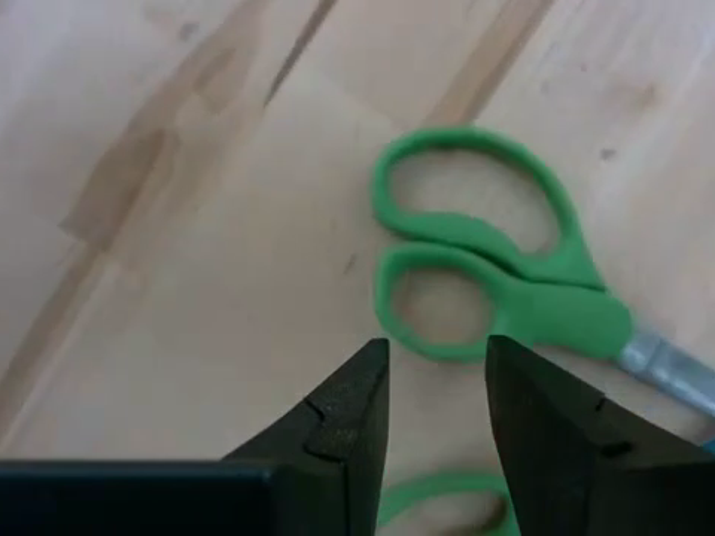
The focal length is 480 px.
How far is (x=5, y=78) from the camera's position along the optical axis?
11.2 centimetres

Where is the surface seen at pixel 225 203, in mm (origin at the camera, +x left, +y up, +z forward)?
(31, 15, 118)

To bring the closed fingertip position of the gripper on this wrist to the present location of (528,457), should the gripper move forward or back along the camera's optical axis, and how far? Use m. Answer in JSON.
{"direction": "back", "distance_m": 0.030}

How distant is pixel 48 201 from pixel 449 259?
0.094 metres

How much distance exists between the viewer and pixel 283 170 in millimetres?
118

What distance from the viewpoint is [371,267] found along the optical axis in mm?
121

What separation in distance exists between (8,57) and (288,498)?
12.0 centimetres

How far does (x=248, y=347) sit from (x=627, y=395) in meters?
0.105

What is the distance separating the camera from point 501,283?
120 millimetres

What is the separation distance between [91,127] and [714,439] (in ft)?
0.604

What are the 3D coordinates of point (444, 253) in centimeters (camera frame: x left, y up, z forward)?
(-2.2, 0.4, 12.0)

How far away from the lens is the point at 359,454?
66mm

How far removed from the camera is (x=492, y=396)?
97 mm

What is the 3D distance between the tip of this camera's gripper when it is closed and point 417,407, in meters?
0.024

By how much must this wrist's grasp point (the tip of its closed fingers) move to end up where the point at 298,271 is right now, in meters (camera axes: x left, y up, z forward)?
(0.033, 0.019, 0.012)

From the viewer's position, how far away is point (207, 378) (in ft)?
0.396

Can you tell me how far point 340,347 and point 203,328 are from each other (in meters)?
0.033

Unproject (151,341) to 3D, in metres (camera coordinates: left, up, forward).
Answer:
(0.049, -0.018, 0.119)

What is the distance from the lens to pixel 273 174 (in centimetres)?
11.8

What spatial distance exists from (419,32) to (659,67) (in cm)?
6.6

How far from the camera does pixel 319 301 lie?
0.121 metres

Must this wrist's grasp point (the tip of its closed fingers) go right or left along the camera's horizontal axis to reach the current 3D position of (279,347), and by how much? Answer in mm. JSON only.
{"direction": "left", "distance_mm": 38}
